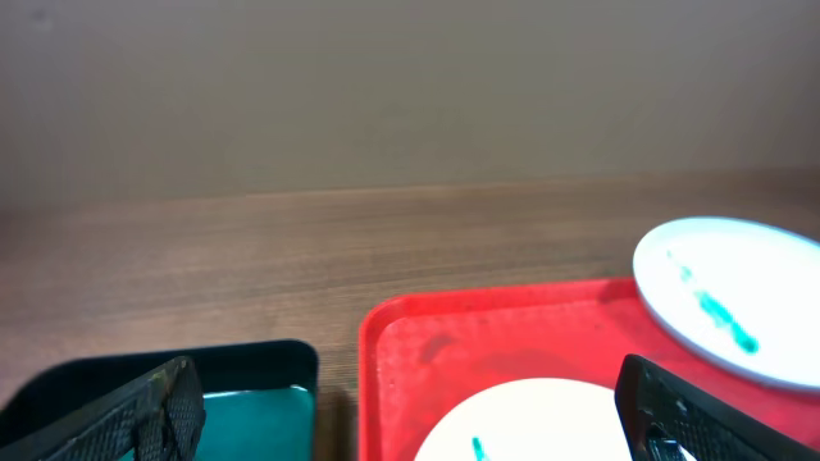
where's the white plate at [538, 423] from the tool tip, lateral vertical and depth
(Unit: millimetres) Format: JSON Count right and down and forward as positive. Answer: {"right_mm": 83, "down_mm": 156, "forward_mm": 114}
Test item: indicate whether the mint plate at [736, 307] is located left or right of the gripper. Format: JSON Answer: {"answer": "right"}
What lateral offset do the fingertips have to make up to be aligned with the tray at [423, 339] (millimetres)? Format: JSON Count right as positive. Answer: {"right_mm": 10}
